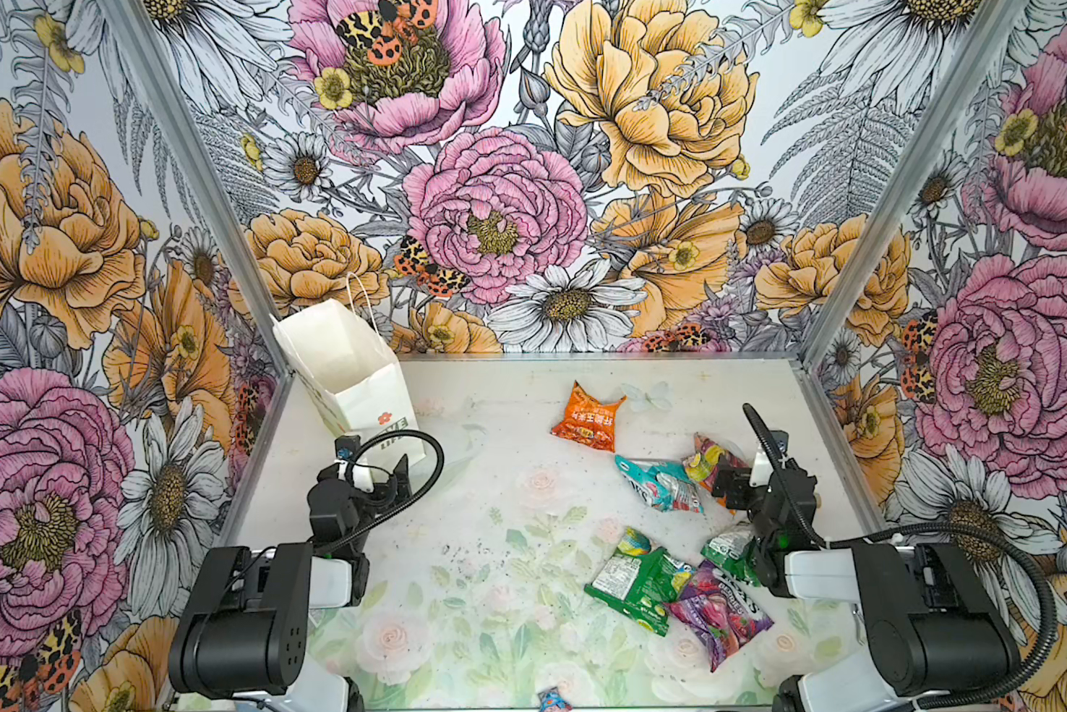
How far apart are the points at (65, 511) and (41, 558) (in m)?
0.06
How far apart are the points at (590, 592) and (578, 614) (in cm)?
4.0
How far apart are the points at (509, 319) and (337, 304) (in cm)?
37.9
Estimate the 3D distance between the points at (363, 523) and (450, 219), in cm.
56.8
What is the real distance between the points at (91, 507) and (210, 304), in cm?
41.6
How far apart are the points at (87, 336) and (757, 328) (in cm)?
120.3
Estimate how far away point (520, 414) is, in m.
1.13
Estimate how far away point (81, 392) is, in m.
0.69
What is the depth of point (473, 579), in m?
0.91
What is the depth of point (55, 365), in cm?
65.7
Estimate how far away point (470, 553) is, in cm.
94.2
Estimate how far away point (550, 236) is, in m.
1.04
